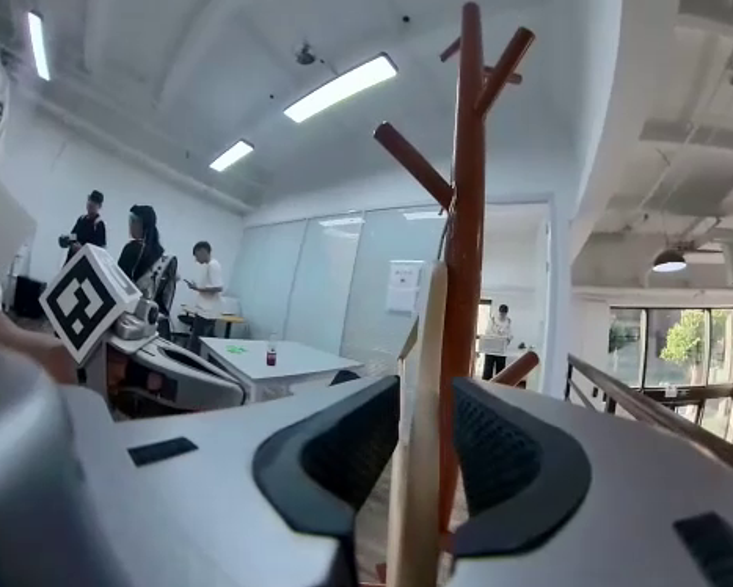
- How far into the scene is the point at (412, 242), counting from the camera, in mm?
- About 2410 millimetres from the camera.
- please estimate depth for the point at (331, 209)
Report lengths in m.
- The point at (331, 209) sits about 3.232 metres away.
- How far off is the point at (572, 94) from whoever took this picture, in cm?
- Looks like 110.5 centimetres.
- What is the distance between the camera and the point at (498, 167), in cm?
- Maybe 188.2 centimetres.
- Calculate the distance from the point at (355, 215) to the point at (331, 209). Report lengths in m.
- Close to 0.486 metres.
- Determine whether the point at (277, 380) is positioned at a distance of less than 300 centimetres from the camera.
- Yes
